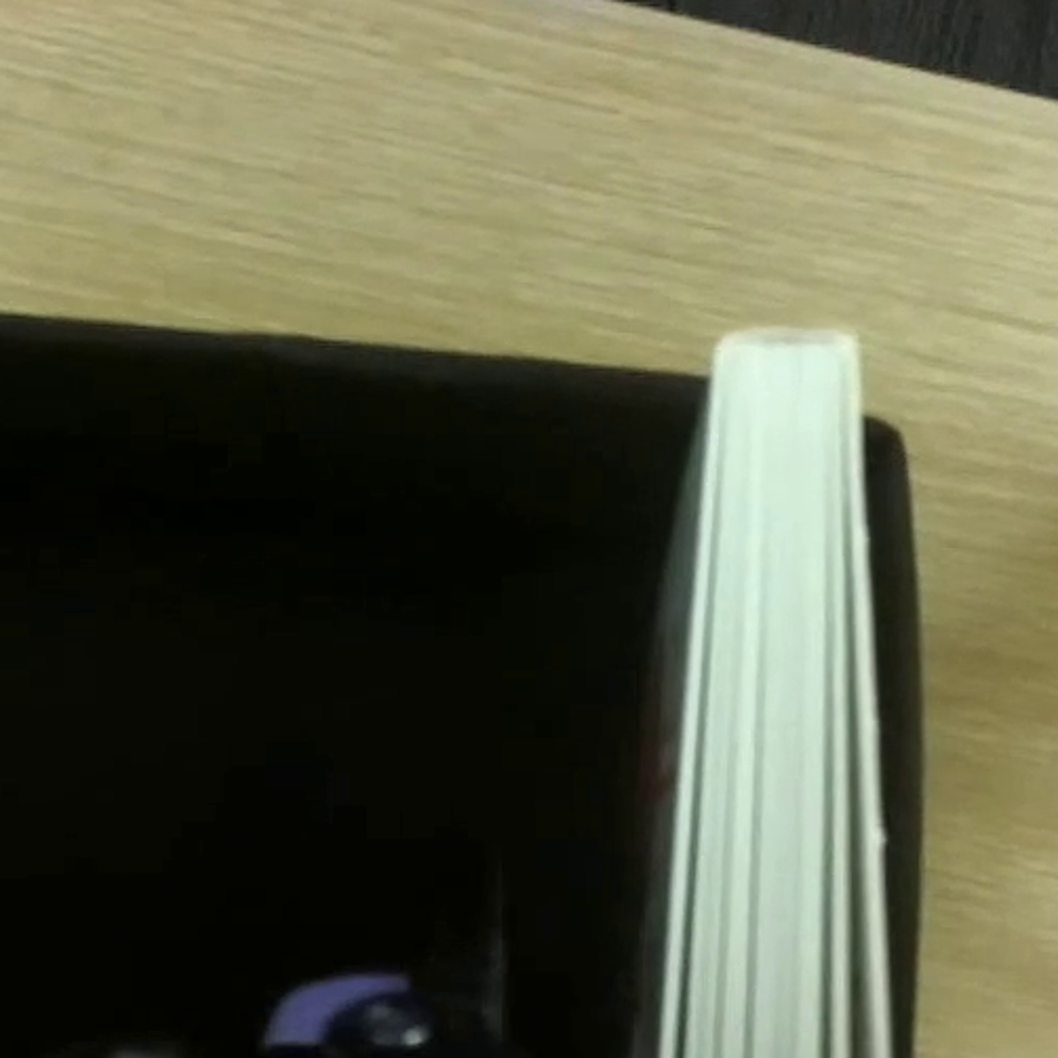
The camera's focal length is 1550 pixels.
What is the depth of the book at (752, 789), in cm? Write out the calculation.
Real size ≈ 1.9 cm
Edges: (673, 793), (882, 784)
Size in the image = sqrt((882 - 673)^2 + (793 - 784)^2) = 209 px
Distance = focal length * real size / size in the image = 1550 * 1.9 / 209 = 14.1 cm
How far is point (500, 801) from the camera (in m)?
0.25
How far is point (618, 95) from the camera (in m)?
0.27
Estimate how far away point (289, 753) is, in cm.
24.9
